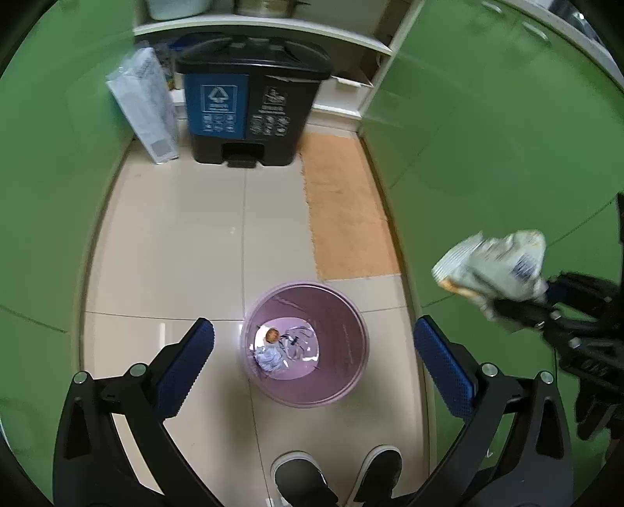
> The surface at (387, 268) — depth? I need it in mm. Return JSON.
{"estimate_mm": 699}
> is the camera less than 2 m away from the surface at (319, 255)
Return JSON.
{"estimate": true}
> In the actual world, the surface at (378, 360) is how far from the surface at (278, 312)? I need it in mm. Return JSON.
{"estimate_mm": 301}
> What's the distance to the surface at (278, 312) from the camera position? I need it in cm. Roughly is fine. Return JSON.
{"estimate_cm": 50}
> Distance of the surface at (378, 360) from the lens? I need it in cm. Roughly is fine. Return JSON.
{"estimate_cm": 57}
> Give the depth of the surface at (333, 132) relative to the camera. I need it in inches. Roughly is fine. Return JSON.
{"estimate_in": 36}
